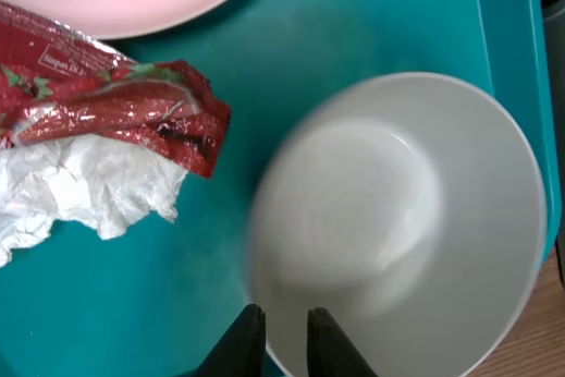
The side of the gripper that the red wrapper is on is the left.
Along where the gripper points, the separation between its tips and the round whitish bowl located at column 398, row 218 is 0.078 m.
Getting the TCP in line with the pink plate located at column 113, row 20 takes 0.065 m to the left and 0.074 m up.
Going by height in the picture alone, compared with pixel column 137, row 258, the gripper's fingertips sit lower.
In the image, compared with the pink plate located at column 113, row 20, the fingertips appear lower.
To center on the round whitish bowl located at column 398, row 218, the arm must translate right.
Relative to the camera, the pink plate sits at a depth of 0.133 m.
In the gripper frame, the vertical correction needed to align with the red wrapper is 0.055 m up.
